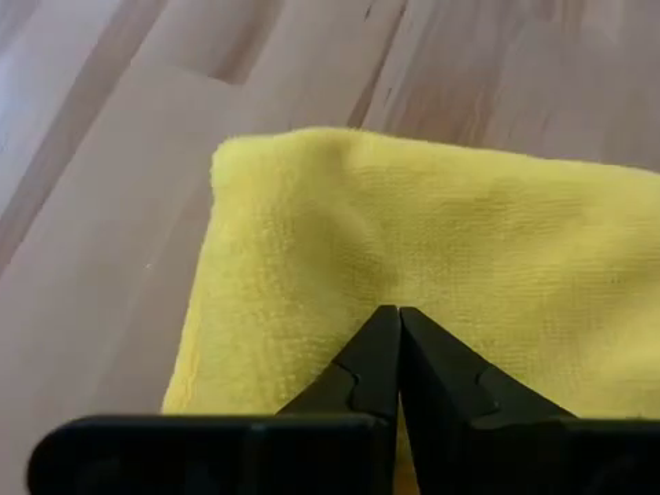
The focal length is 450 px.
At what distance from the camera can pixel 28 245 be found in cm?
13.9

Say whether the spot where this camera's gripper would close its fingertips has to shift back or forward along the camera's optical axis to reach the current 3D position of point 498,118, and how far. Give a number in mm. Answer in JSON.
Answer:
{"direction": "forward", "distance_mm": 41}

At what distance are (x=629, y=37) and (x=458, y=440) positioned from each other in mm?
172

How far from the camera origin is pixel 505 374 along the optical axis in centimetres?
6.8

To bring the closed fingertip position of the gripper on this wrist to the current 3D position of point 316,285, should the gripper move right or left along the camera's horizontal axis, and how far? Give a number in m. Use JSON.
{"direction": "left", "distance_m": 0.022}

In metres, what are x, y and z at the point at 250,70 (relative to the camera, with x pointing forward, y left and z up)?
(0.155, 0.027, 0.061)

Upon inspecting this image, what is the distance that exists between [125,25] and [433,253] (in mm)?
135

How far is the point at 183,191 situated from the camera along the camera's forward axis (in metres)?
0.14

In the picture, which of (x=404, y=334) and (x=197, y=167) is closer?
(x=404, y=334)

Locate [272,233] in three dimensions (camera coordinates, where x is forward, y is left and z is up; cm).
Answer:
(10.1, 1.2, 0.3)

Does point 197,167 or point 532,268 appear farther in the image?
point 197,167

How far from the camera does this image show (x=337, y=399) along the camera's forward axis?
6.1cm

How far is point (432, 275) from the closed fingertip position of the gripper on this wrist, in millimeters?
15

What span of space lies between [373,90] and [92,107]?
9.3 centimetres

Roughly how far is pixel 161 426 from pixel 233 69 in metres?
0.14

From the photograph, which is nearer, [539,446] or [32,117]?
[539,446]

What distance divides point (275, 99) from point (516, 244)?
0.09 meters

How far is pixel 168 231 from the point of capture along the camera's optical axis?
0.14m

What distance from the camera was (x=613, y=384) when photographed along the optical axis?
0.10 m

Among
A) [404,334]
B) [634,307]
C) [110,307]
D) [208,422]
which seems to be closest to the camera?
[208,422]

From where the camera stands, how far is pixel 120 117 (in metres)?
0.15

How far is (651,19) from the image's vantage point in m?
0.16

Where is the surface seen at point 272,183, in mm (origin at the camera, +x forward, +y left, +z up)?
(105, 13, 15)

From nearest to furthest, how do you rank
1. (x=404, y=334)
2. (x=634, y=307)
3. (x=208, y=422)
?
1. (x=208, y=422)
2. (x=404, y=334)
3. (x=634, y=307)

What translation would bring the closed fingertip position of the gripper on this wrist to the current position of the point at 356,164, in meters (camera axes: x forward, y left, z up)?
(0.009, 0.012, 0.042)

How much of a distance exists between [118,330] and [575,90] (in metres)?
0.17

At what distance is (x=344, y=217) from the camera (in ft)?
0.37
